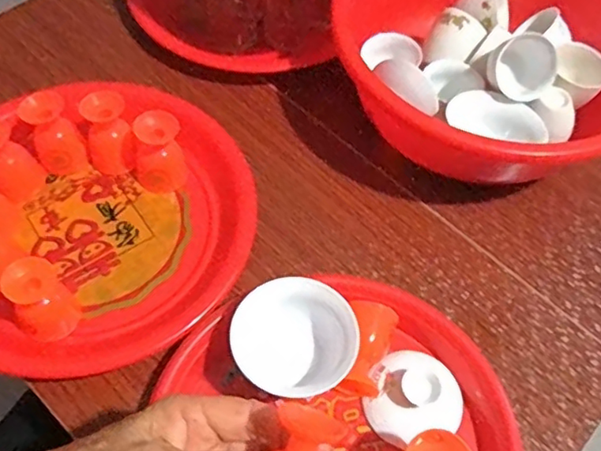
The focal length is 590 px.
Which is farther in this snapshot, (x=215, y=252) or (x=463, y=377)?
(x=215, y=252)

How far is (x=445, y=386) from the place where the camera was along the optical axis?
41.5cm

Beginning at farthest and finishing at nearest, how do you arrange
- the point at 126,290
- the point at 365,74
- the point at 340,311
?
1. the point at 365,74
2. the point at 126,290
3. the point at 340,311

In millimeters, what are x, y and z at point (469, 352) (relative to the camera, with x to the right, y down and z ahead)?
(122, 92, 422)

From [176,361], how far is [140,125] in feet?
0.610

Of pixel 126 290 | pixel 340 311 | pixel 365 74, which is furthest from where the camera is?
pixel 365 74

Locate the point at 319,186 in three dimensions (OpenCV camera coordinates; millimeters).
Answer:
(17, -34, 522)

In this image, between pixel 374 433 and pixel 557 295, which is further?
pixel 557 295

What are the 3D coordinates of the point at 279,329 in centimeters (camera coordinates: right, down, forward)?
(-1.5, 7.3, 41.2)

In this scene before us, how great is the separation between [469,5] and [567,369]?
0.350 metres

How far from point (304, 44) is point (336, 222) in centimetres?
19.4

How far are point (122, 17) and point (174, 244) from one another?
11.20 inches

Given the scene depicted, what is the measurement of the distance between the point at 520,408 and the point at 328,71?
1.102 feet

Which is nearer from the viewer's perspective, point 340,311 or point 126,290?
point 340,311

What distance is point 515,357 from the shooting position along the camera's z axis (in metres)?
0.447

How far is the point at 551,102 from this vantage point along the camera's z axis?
1.660 ft

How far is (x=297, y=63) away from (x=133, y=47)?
16.8 cm

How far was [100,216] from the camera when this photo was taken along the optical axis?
0.486m

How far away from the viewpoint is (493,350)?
1.472 feet

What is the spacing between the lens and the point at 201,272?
460 millimetres

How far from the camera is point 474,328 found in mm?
458

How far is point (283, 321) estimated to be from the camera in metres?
0.415

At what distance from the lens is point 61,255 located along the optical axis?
18.31 inches
